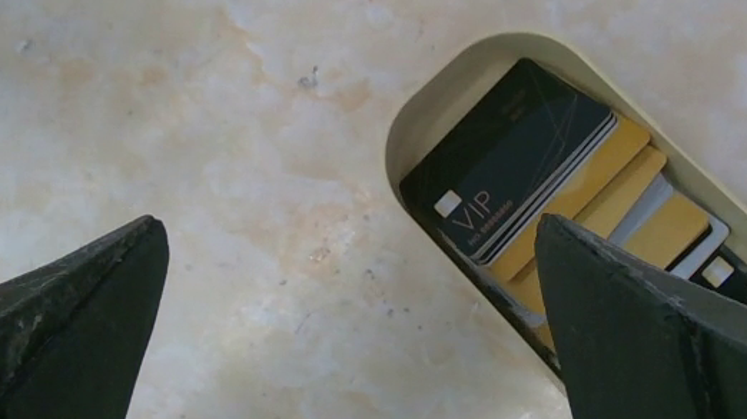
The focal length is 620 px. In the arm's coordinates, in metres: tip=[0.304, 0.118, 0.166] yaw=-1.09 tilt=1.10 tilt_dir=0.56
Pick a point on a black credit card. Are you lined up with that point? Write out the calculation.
Black credit card: pixel (533, 122)
Spot straight below the gripper: (401, 257)
Gap right in the picture ≈ 0.061 m
Gap up in the picture ≈ 0.057 m
Picture right, in the arm's axes = (cos(yaw), sin(yaw)) = (cos(-1.09), sin(-1.09)) = (0.462, -0.887)
Picture up, in the arm's axes = (-sin(yaw), cos(yaw)) = (0.887, 0.462)
Move = gap right × picture right + gap up × picture up = 0.061 × (0.462, -0.887) + 0.057 × (0.887, 0.462) = (0.079, -0.028) m
Goal = tip + move = (0.304, 0.118) + (0.079, -0.028) = (0.383, 0.090) m
Length of the move = √(0.079² + (-0.028)²) = 0.084 m
Lined up (within 0.02 m)? 0.084 ≥ 0.02, so no
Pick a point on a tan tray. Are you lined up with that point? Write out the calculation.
Tan tray: pixel (431, 112)
Spot straight below the gripper: (401, 257)
Gap right in the picture ≈ 0.017 m
Gap up in the picture ≈ 0.065 m
Picture right, in the arm's axes = (cos(yaw), sin(yaw)) = (cos(-1.09), sin(-1.09)) = (0.462, -0.887)
Picture up, in the arm's axes = (-sin(yaw), cos(yaw)) = (0.887, 0.462)
Move = gap right × picture right + gap up × picture up = 0.017 × (0.462, -0.887) + 0.065 × (0.887, 0.462) = (0.066, 0.015) m
Goal = tip + move = (0.304, 0.118) + (0.066, 0.015) = (0.370, 0.133) m
Length of the move = √(0.066² + 0.015²) = 0.068 m
Lined up (within 0.02 m)? 0.068 ≥ 0.02, so no
